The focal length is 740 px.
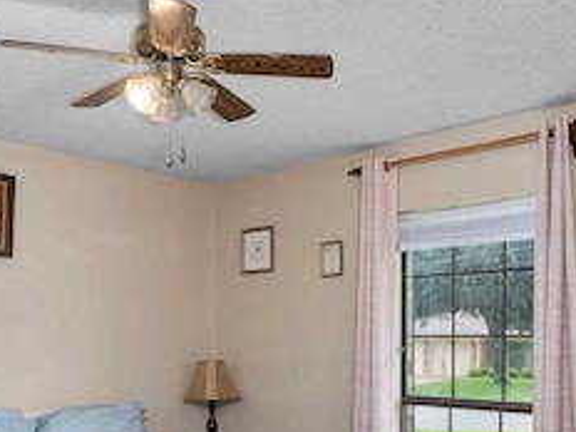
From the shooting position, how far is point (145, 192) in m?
4.75

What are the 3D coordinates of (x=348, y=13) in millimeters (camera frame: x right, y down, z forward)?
(190, -653, 2656)

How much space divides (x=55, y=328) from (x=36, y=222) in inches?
24.4

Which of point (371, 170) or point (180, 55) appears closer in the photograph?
point (180, 55)

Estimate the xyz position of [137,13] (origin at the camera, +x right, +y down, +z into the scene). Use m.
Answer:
(-0.51, -0.65, 2.57)

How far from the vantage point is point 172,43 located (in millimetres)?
2347

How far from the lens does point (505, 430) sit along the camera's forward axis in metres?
3.80

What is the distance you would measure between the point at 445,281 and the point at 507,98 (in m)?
1.06

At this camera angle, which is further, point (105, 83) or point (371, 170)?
point (371, 170)

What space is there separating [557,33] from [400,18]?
0.60 m

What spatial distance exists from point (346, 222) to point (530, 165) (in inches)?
42.2

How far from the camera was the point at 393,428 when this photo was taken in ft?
13.1

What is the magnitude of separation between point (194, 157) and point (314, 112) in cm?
102

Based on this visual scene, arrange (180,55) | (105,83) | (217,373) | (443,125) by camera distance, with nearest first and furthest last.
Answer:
(180,55) < (105,83) < (443,125) < (217,373)

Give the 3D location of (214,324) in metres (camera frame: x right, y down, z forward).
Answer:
(-0.51, 0.75, 5.03)

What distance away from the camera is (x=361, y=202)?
14.0 feet

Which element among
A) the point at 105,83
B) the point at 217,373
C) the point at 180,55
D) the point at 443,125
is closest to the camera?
the point at 180,55

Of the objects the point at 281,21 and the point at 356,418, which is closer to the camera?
the point at 281,21

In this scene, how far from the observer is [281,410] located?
4525mm

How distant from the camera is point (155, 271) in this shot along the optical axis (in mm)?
4745

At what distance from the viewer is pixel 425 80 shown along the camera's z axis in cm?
332

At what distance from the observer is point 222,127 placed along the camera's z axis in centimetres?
388

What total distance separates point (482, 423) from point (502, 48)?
1.92 m
